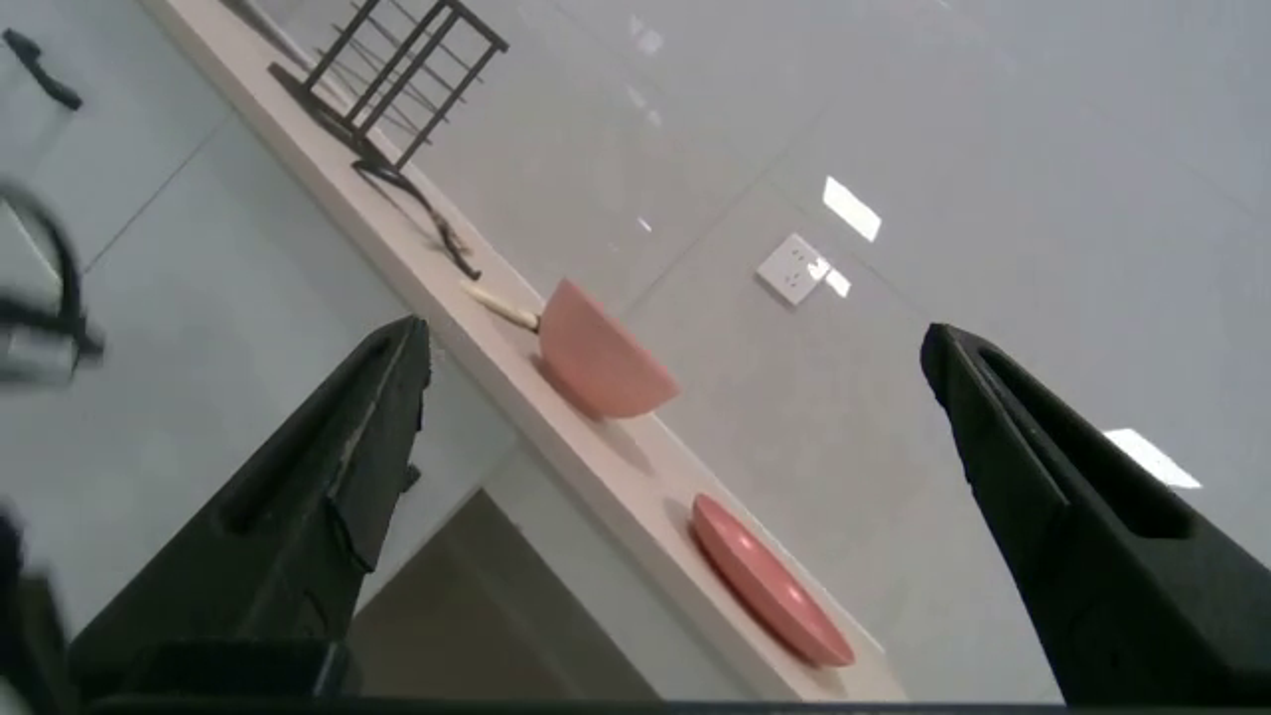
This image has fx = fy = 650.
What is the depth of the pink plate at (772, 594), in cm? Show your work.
Real span ≈ 15.1 cm
Endpoints: (694, 507), (837, 666)
Span in pixels = sqrt((837 - 694)^2 + (666 - 507)^2) = 214 px
Distance from the camera = focal length * real span / span in pixels = 650 * 15.1 / 214 = 45.9 cm
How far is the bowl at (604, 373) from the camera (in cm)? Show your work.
Real span ≈ 12.1 cm
Endpoints: (543, 311), (644, 413)
Span in pixels = sqrt((644 - 543)^2 + (413 - 311)^2) = 144 px
Distance from the camera = focal length * real span / span in pixels = 650 * 12.1 / 144 = 54.6 cm
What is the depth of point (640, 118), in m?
1.078
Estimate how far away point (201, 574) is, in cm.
6.9
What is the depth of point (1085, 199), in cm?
90.7
